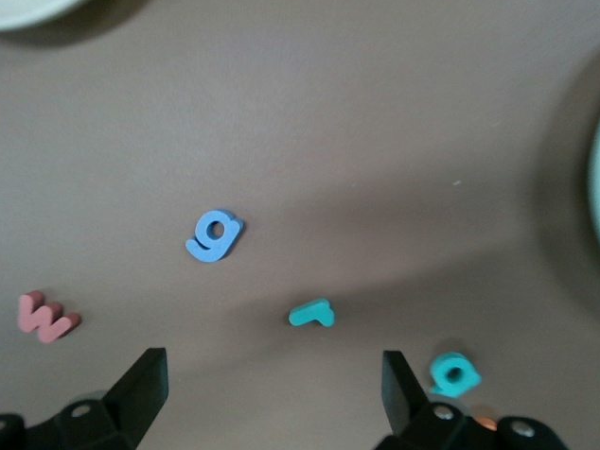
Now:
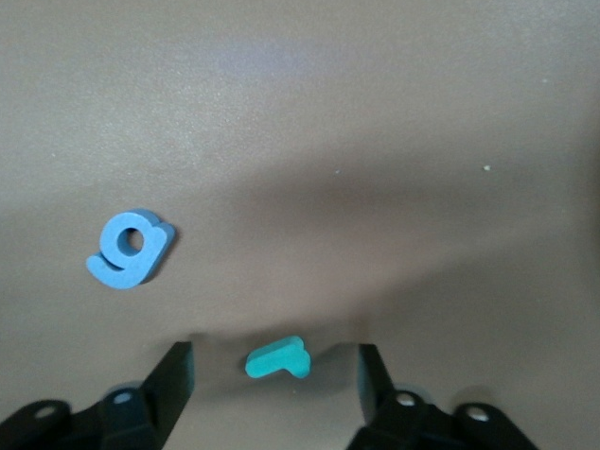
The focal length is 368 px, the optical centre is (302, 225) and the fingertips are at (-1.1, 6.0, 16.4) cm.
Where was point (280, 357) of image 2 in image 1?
[312, 311]
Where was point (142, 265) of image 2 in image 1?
[222, 246]
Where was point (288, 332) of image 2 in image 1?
[318, 295]
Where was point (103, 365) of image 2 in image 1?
[190, 317]
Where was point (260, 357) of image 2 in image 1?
[299, 311]
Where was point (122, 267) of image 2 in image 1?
[209, 247]
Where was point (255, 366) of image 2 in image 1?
[296, 317]
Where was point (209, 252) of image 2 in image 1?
[266, 239]
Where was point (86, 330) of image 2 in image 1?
[180, 291]
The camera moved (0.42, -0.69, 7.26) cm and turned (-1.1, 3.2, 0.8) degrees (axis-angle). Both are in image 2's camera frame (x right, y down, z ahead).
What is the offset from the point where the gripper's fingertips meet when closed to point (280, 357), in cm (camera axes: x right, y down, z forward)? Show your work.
Same point in image 1: (312, 311)
Lens distortion: small
With the camera's turn undone = (312, 311) rotated by (1.1, -3.2, -0.8) degrees = (293, 304)
Shift in y = 304 - 357 = -53 px
Pixels from centre = 304 - 225 = 79 px
Depth = (focal length · move down - pixels from centre · move ahead) / shift = (368 · (-0.69) - 79 · 7.26) / (-53) = (-253.92 - 573.54) / (-53) = -827.46 / (-53) = 15.6 cm
Right of the camera = (x - centre x) · depth / focal length = (280 - 302) · 15.6 / 368 = -0.9 cm
Down from the camera = (y - centre y) · depth / focal length = (357 - 225) · 15.6 / 368 = 5.6 cm
From the fingertips = (right, down, depth) - fingertips = (-0.9, 5.6, 15.6) - (-1.1, 6.0, 16.4) = (0.2, -0.4, -0.8) cm
Would the fingertips close on that exact spot? yes
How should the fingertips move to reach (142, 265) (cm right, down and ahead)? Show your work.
Same point in image 1: (222, 246)
Lens distortion: small
With the camera's turn undone = (222, 246) rotated by (1.1, -3.2, -0.8) degrees = (201, 240)
Shift in x = 201 - 142 = 59 px
Pixels from centre = 201 - 302 = -101 px
Depth = (focal length · move right - pixels from centre · move ahead) / shift = (368 · 0.42 - (-101) · 7.26) / 59 = (154.56 - (-733.26)) / 59 = 887.82 / 59 = 15.0 cm
Right of the camera = (x - centre x) · depth / focal length = (142 - 302) · 15.0 / 368 = -6.5 cm
Down from the camera = (y - centre y) · depth / focal length = (265 - 225) · 15.0 / 368 = 1.6 cm
From the fingertips = (right, down, depth) - fingertips = (-6.5, 1.6, 15.0) - (-1.1, 6.0, 16.4) = (-5.4, -4.4, -1.4) cm
Would the fingertips close on that exact spot? no
